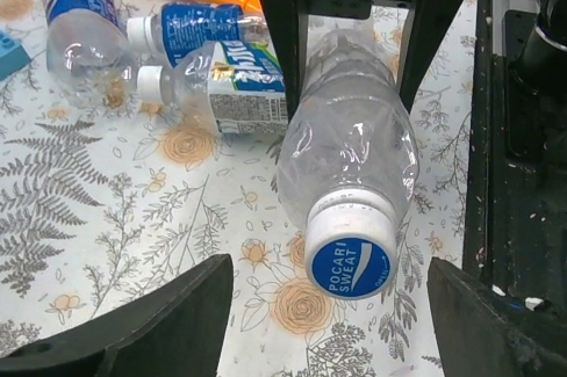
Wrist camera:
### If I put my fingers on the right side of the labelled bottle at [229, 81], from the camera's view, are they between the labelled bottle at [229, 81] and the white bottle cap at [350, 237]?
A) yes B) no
A

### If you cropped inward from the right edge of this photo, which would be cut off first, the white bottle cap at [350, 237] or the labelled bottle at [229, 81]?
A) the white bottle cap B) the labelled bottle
A

